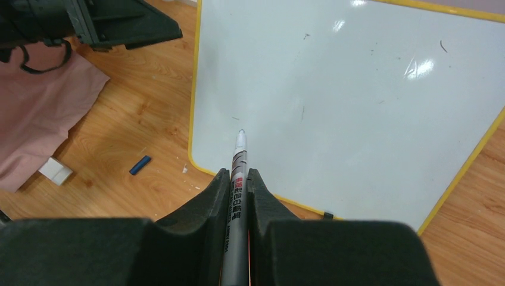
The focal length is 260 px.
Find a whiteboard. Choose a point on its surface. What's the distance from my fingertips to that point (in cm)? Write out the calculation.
Where the fingertips would meet: at (239, 175), depth ≈ 14.9 cm
Whiteboard: at (357, 83), depth ≈ 28.5 cm
Forward = object depth - fingertip depth = 28.5 - 14.9 = 13.6 cm
Right of the fingertips ≈ 12.6 cm
Down from the fingertips ≈ -8.4 cm
Straight-line distance = √(forward² + right² + down²) = √(13.6² + 12.6² + (-8.4)²) = 20.4 cm
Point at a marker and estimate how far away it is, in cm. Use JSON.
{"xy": [234, 271], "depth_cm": 8.4}
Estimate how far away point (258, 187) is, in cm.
11.2
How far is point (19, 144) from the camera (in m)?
0.446
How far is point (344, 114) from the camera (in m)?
0.303
